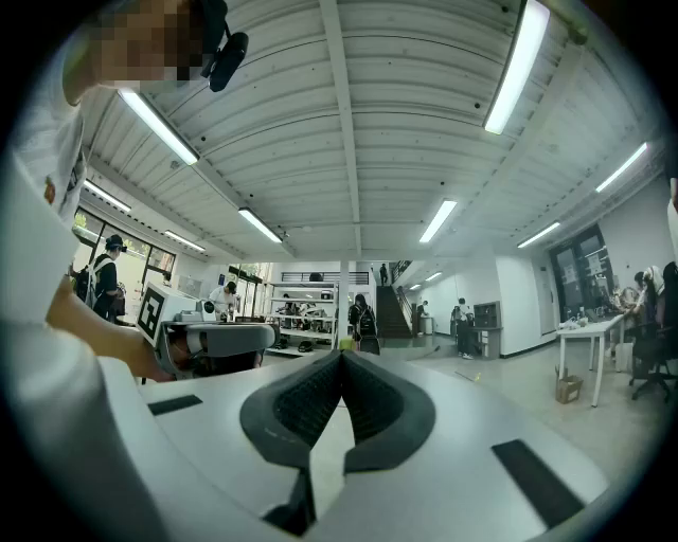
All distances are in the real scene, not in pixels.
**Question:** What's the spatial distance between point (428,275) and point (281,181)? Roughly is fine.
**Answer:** ~5.3m

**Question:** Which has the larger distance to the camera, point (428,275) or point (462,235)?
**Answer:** point (428,275)

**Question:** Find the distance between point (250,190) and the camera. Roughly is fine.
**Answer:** ~2.2m

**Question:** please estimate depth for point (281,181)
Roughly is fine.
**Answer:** ~2.1m

